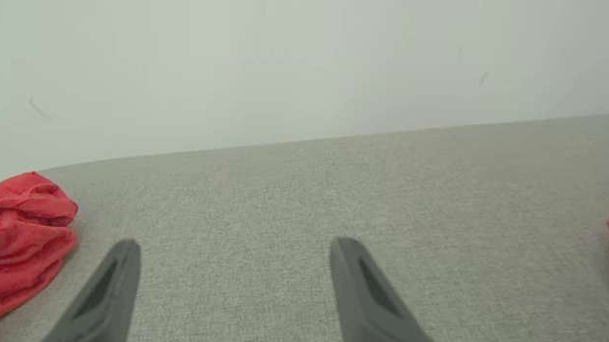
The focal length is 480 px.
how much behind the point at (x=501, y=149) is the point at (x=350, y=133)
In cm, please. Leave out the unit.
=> 24.5
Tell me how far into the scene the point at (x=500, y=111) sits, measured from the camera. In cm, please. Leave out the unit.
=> 68.0
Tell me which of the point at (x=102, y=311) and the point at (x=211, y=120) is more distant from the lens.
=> point at (x=211, y=120)
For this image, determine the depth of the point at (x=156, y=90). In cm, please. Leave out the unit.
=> 61.9
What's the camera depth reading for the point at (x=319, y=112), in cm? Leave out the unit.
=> 65.5
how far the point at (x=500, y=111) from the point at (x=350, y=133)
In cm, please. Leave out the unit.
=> 19.4
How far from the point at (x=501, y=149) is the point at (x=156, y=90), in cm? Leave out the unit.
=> 41.4
